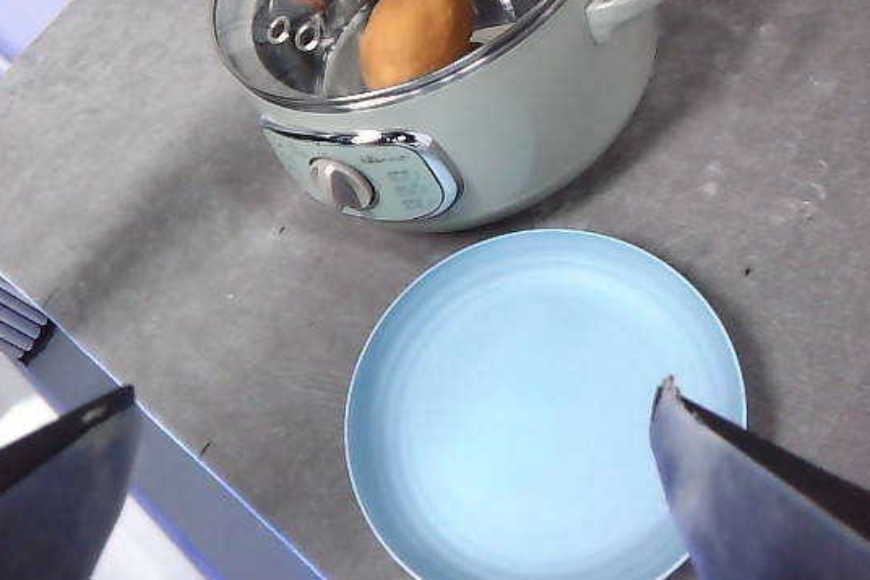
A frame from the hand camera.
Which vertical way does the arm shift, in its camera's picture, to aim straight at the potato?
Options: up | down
up
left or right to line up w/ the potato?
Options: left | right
right
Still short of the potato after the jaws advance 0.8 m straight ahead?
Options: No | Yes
No
